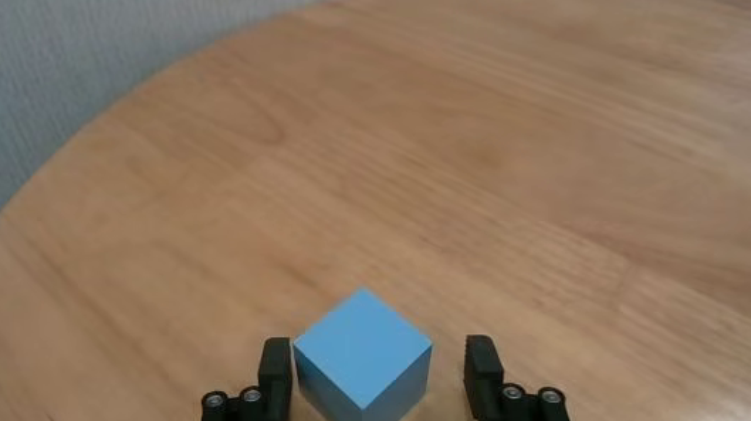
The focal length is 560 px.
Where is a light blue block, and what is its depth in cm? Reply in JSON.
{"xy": [361, 366], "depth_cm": 15.0}
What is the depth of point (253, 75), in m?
0.334
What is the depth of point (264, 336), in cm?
20.2
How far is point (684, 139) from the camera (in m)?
0.278
